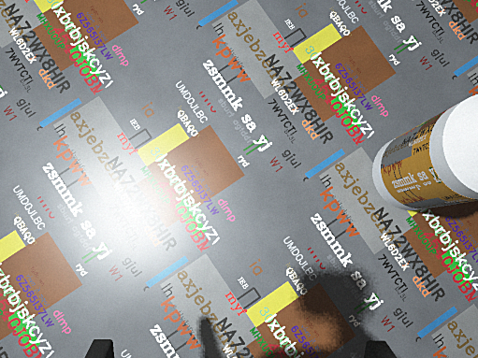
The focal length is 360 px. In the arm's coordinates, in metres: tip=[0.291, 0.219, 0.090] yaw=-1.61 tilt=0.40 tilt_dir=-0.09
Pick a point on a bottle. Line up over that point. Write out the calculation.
Bottle: pixel (452, 156)
Going straight down, the gripper lands at: (222, 297)
Offset right in the picture ≈ 0.128 m
Offset up in the picture ≈ 0.095 m
Picture right, in the arm's axes = (cos(yaw), sin(yaw)) = (cos(-1.61), sin(-1.61)) = (-0.039, -0.999)
Picture up, in the arm's axes = (-sin(yaw), cos(yaw)) = (0.999, -0.039)
Move = offset right × picture right + offset up × picture up = 0.128 × (-0.039, -0.999) + 0.095 × (0.999, -0.039) = (0.090, -0.132) m
Goal = tip + move = (0.291, 0.219) + (0.090, -0.132) = (0.381, 0.087) m
Length of the move = √(0.090² + (-0.132)²) = 0.160 m
Already lined up (within 0.02 m)? 0.160 ≥ 0.02, so no
